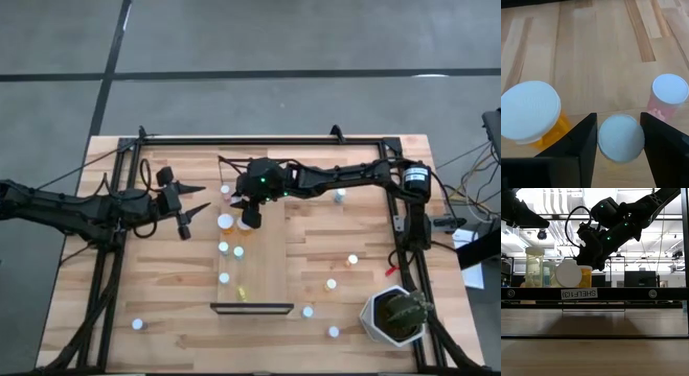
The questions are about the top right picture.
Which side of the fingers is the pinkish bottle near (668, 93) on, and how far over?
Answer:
right 3.4 centimeters
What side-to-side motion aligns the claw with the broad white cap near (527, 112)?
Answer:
left 6.3 centimeters
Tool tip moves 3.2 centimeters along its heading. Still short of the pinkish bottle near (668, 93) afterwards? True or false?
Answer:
false
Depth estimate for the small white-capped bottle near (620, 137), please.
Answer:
about 9.1 centimeters
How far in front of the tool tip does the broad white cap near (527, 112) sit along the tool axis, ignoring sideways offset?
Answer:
about 0.5 centimeters
